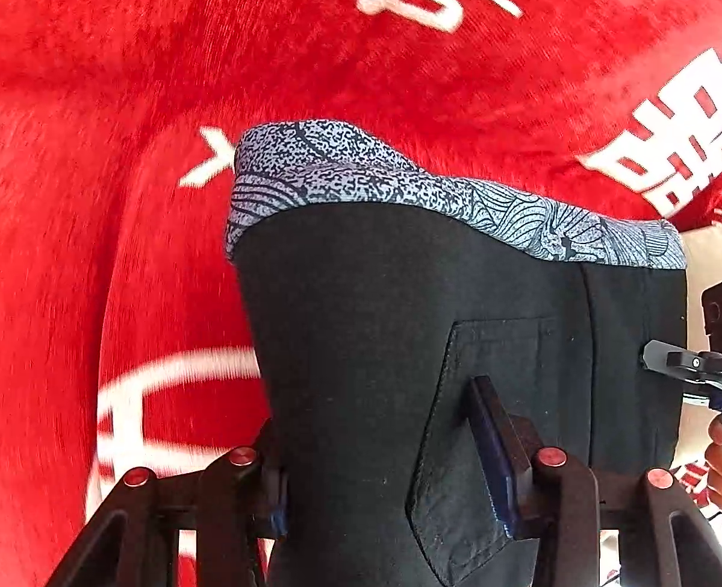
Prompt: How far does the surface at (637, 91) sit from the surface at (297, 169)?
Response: About 31.6 cm apart.

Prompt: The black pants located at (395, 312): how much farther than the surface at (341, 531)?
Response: The black pants located at (395, 312) is 2.1 cm farther back.

